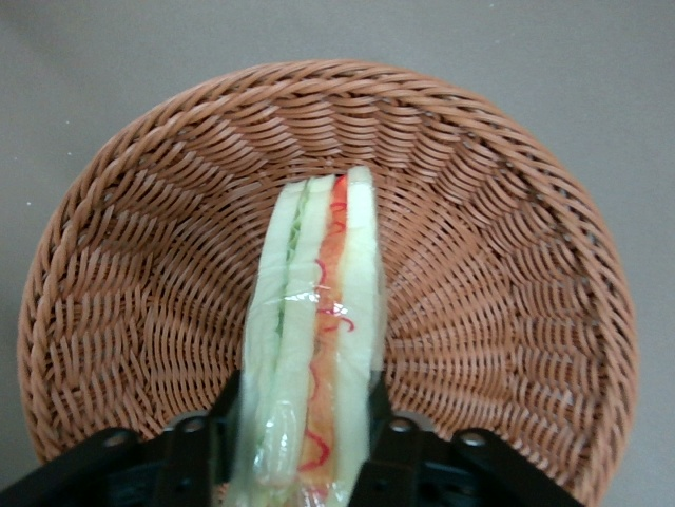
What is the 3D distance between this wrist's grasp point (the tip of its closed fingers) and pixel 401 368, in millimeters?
90

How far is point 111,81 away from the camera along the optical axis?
231mm

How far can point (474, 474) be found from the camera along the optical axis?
98 millimetres

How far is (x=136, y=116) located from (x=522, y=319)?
9.80 inches

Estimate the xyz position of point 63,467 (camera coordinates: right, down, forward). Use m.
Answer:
(-0.066, 0.050, 0.097)

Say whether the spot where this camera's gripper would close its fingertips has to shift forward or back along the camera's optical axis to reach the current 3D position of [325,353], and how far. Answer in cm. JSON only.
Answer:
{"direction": "back", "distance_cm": 2.2}

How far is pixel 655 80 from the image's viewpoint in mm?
231

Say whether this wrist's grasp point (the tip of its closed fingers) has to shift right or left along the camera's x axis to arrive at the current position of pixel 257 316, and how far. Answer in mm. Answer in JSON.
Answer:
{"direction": "left", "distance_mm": 18}

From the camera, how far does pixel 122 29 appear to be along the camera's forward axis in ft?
0.75

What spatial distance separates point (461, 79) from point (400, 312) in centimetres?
13.7

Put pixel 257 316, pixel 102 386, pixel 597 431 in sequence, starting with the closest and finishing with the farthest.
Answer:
pixel 257 316
pixel 597 431
pixel 102 386

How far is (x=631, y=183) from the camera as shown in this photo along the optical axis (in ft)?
0.78

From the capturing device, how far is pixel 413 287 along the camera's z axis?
0.23 m

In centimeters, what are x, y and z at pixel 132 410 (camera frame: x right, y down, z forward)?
(-11.8, 8.6, 23.1)

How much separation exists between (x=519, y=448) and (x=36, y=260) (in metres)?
0.27

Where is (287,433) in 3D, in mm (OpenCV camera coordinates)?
(-17, 55, 130)

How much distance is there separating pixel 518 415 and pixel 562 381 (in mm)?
36

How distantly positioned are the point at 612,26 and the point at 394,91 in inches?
5.91

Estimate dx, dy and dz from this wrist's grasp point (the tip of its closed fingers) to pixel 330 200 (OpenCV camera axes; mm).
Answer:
(8, -77, 10)

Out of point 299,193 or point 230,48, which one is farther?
point 230,48

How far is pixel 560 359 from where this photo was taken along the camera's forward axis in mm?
212

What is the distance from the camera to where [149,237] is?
0.721 feet

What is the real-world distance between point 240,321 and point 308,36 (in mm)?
167

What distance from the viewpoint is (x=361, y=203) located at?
17.1 centimetres

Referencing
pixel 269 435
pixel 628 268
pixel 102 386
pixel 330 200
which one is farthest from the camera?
pixel 628 268

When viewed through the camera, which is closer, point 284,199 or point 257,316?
point 257,316

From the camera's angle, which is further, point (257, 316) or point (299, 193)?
point (299, 193)
